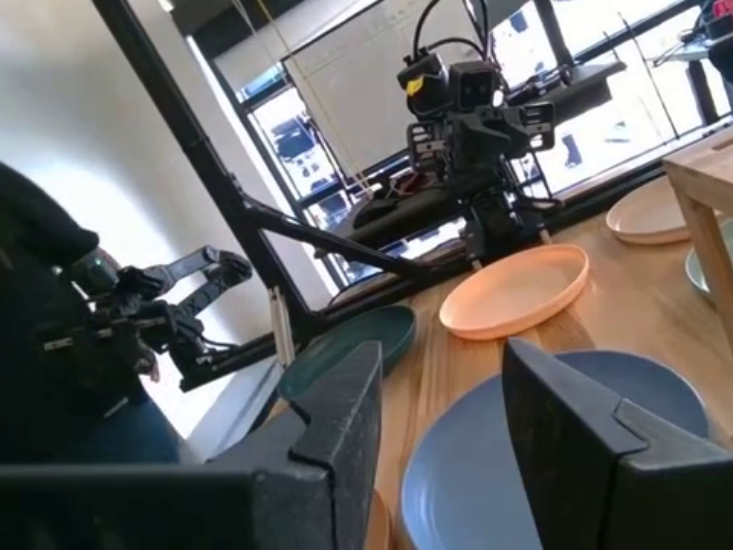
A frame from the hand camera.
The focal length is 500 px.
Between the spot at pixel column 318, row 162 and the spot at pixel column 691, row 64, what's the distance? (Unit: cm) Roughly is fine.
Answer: Around 234 cm, point to point.
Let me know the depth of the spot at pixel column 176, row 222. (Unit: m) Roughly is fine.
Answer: Maybe 3.48 m.
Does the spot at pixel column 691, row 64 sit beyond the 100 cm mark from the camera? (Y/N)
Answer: Y
